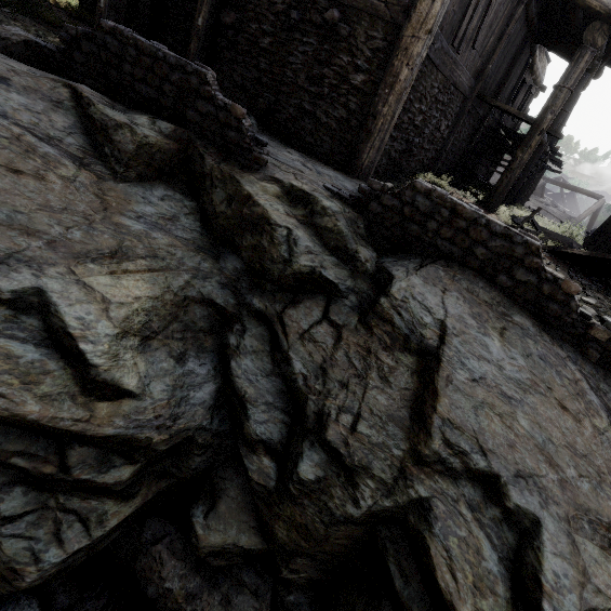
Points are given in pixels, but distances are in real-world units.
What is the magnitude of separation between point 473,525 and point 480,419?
3.22 feet

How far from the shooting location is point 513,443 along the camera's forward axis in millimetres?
3432

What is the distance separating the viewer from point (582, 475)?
3447 millimetres

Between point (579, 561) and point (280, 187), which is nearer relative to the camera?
point (579, 561)

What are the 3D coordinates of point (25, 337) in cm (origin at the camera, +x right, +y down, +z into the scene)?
(-249, 29, 313)

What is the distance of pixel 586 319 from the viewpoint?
4200mm

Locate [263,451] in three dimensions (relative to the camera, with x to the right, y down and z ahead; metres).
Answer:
(-0.49, 1.71, 4.06)

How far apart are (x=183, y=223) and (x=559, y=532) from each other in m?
5.26

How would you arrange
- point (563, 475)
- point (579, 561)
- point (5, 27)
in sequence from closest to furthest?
point (579, 561)
point (563, 475)
point (5, 27)

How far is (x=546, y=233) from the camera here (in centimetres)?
849

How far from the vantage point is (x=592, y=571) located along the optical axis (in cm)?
297

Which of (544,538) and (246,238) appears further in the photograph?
(246,238)

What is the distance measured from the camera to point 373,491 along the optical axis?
3504 mm

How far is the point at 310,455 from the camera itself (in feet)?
12.3

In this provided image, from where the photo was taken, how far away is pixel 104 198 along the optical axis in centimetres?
403

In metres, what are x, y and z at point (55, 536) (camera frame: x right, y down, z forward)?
(-2.47, 2.29, 3.48)

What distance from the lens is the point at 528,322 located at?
4292 mm

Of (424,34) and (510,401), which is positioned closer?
(510,401)

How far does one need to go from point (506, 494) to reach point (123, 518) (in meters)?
4.00

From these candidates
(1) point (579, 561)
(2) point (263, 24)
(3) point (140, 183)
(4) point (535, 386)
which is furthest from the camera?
(2) point (263, 24)

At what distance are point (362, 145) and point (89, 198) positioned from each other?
478 centimetres

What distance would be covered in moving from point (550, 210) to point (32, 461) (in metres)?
33.6

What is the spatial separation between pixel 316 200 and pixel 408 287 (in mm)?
1756
